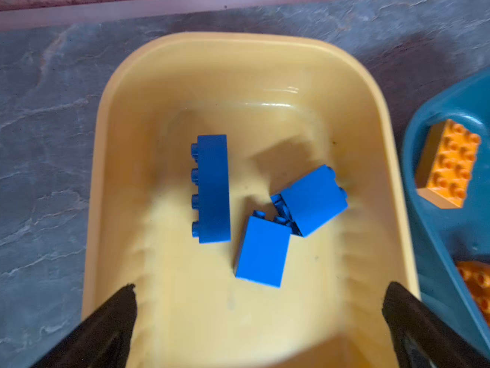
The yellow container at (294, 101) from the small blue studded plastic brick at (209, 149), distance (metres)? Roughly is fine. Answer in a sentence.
A string stretched from the yellow container at (294, 101) to the small blue studded plastic brick at (209, 149) would measure 0.08 m.
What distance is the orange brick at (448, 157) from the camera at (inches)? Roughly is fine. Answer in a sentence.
The orange brick at (448, 157) lies at roughly 8 in from the camera.
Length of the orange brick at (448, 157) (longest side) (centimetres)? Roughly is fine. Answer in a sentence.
The real-world length of the orange brick at (448, 157) comes to approximately 7 cm.
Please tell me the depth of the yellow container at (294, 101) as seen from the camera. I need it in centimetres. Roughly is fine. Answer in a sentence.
Relative to the camera, the yellow container at (294, 101) sits at a depth of 21 cm.
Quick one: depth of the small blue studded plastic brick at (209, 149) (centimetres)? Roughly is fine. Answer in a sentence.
The camera sees the small blue studded plastic brick at (209, 149) at a depth of 16 cm.
